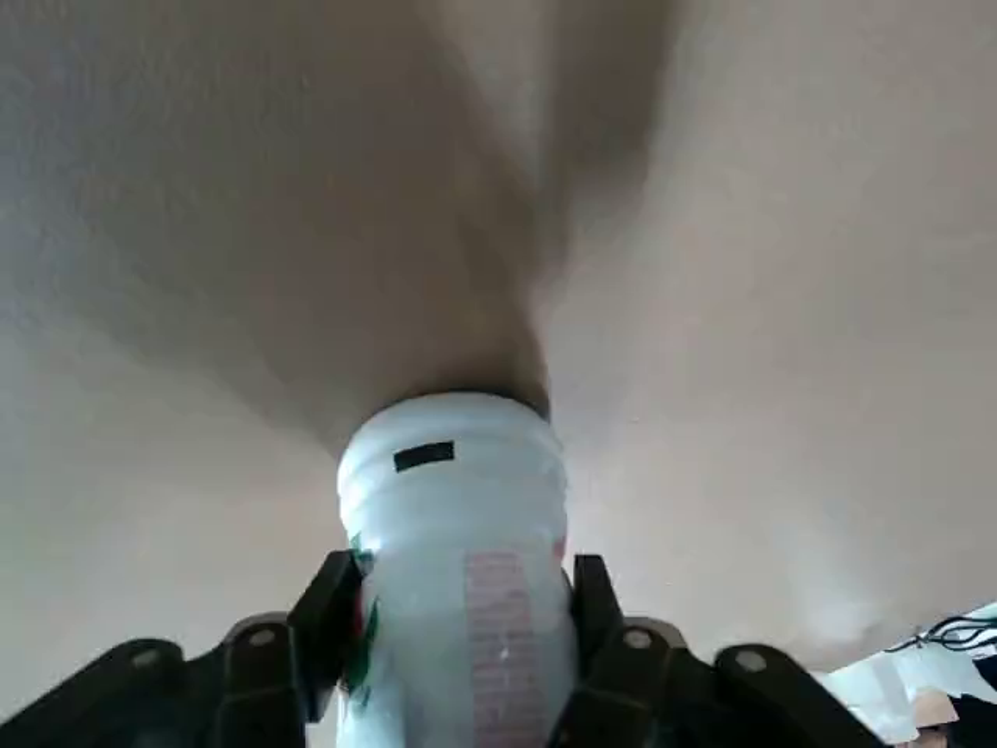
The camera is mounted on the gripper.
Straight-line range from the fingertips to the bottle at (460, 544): 3.1cm.
